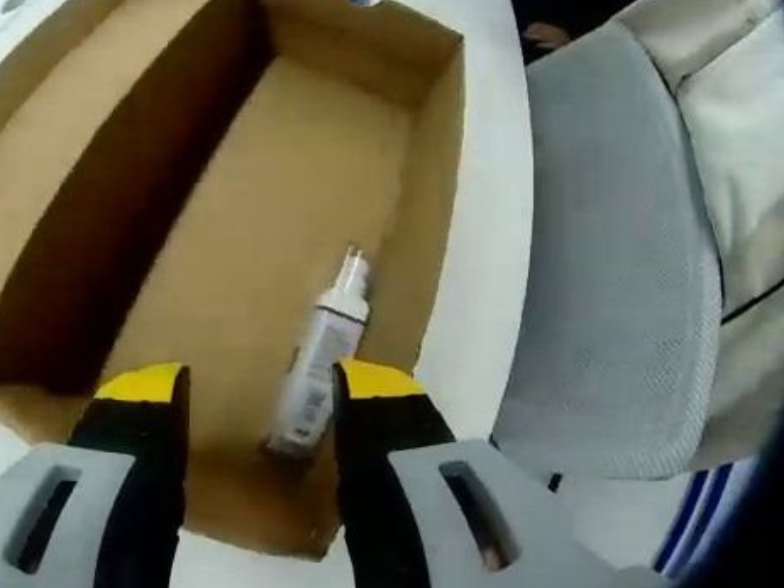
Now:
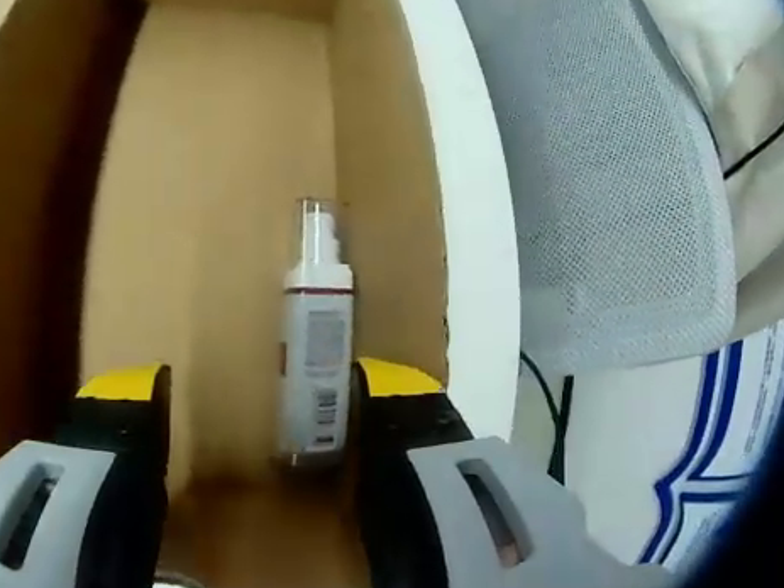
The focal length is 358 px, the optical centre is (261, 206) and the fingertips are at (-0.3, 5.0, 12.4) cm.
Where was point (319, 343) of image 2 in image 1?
[326, 352]
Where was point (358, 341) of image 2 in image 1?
[356, 358]
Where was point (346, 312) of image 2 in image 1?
[354, 337]
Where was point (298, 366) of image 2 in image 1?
[304, 367]
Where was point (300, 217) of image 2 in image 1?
[344, 256]
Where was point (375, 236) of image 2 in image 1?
[394, 284]
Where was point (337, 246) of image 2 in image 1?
[364, 288]
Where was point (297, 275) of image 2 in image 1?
[327, 297]
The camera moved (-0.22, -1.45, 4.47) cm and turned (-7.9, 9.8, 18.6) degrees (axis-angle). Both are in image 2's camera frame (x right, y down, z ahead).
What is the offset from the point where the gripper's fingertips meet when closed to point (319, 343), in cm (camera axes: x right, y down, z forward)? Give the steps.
Same point in image 1: (326, 352)
Lens distortion: small
With the camera's turn undone = (326, 352) rotated by (7.9, -9.8, -18.6) degrees = (296, 278)
Parallax in y = 278 - 343 = -65 px
Pixels from centre = 278 - 206 = 72 px
Depth = (focal length * move down - pixels from centre * move ahead) / parallax = (358 * (-1.45) - 72 * 4.47) / (-65) = (-519.1 - 321.84) / (-65) = -840.94 / (-65) = 12.9 cm
Right of the camera ≈ 2.2 cm
Down from the camera ≈ 5.2 cm
From the fingertips = (right, down, depth) - fingertips = (2.2, 5.2, 12.9) - (-0.3, 5.0, 12.4) = (2.5, 0.2, 0.5) cm
Would the fingertips close on that exact spot? maybe
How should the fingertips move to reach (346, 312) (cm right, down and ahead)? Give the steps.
Same point in image 1: (354, 337)
Lens distortion: small
With the camera's turn undone = (354, 337) rotated by (7.9, -9.8, -18.6) degrees = (316, 256)
Parallax in y = 256 - 312 = -56 px
Pixels from centre = 256 - 206 = 50 px
Depth = (focal length * move down - pixels from centre * move ahead) / parallax = (358 * (-1.45) - 50 * 4.47) / (-56) = (-519.1 - 223.5) / (-56) = -742.6 / (-56) = 13.3 cm
Right of the camera ≈ 3.3 cm
Down from the camera ≈ 4.1 cm
From the fingertips = (right, down, depth) - fingertips = (3.3, 4.1, 13.3) - (-0.3, 5.0, 12.4) = (3.6, -0.9, 0.9) cm
Would the fingertips close on that exact spot? maybe
